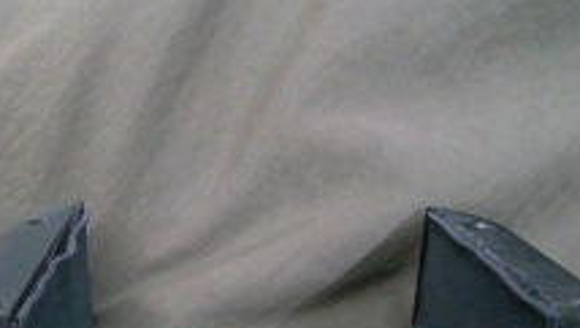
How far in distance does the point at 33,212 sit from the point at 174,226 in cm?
2.4

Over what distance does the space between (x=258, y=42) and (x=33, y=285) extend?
83 mm

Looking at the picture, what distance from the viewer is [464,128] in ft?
0.43

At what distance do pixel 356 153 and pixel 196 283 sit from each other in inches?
1.59

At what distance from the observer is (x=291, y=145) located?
11.3 centimetres

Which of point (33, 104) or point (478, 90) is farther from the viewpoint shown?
point (478, 90)

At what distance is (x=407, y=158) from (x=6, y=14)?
8.9 centimetres

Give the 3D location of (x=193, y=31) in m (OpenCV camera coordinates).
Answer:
(-0.022, -0.029, 0.131)

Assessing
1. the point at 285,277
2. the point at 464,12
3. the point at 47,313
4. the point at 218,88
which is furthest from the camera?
the point at 464,12

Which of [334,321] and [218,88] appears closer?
[334,321]

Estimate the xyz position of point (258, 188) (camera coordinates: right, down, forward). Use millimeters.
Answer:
(-6, 5, 108)

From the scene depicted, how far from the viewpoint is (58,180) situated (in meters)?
0.10

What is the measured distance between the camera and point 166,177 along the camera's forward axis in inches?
4.20

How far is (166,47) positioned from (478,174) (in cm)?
6.7

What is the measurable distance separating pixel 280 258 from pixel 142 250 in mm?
23

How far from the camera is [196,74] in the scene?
0.12 m

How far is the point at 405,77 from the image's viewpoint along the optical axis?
13.7 centimetres

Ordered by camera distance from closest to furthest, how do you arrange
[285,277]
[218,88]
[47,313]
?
[47,313] < [285,277] < [218,88]

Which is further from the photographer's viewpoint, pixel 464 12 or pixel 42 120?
pixel 464 12

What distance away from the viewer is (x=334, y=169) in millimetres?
113

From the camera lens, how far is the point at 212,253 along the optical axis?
99 mm

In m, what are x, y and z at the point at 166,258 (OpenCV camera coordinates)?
(-0.021, 0.016, 0.097)

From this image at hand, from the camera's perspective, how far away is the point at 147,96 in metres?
0.12
